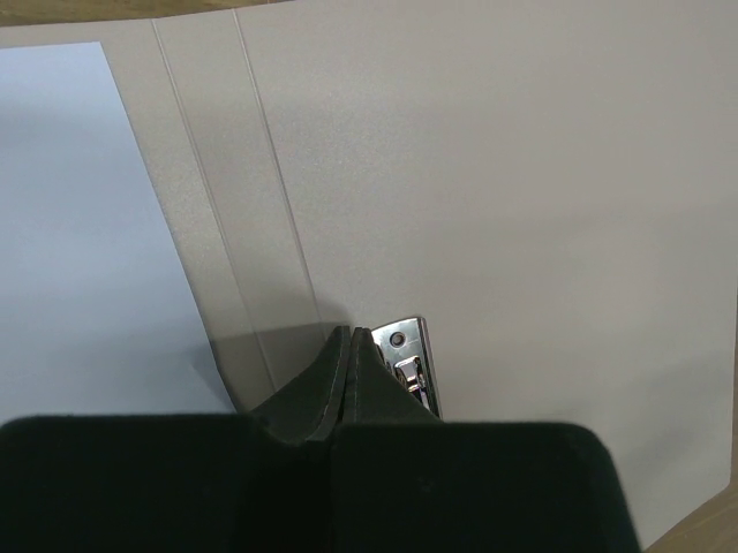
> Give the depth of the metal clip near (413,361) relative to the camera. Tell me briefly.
In this image, the depth of the metal clip near (413,361) is roughly 6.5 inches.
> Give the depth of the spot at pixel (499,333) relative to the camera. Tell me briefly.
In this image, the depth of the spot at pixel (499,333) is roughly 7.1 inches.
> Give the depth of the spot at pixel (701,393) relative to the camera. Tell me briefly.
In this image, the depth of the spot at pixel (701,393) is roughly 10.1 inches.
